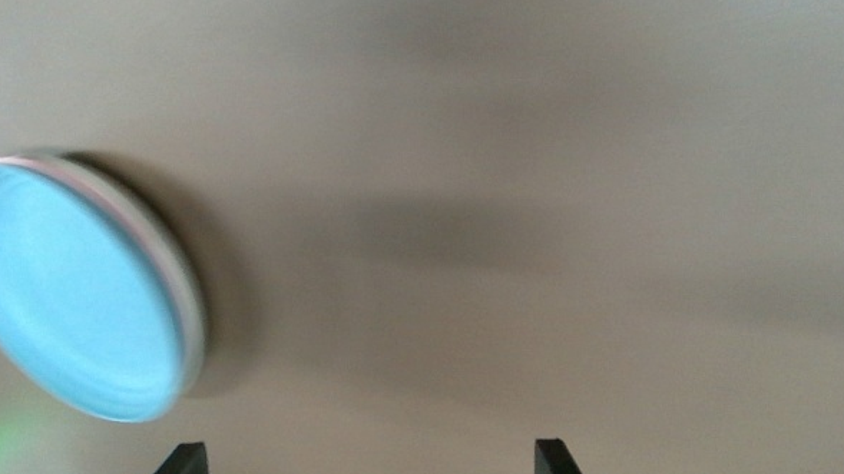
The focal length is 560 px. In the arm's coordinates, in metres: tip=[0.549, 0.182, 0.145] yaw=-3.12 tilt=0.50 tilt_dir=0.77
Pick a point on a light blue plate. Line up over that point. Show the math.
Light blue plate: at (65, 271)
Spot straight below the gripper: (493, 243)
Error right in the image ≈ -0.290 m
Error up in the image ≈ -0.054 m
Image right, in the arm's axes = (cos(yaw), sin(yaw)) = (cos(-3.12), sin(-3.12)) = (-1.000, -0.022)
Image up, in the arm's axes = (-sin(yaw), cos(yaw)) = (0.022, -1.000)
Move = error right × image right + error up × image up = -0.290 × (-1.000, -0.022) + (-0.054) × (0.022, -1.000) = (0.289, 0.060) m
Target = tip + move = (0.549, 0.182) + (0.289, 0.060) = (0.838, 0.242) m
Length of the move = √(0.289² + 0.060²) = 0.295 m
Lined up before the move (within 0.02 m)? 0.295 ≥ 0.02, so no
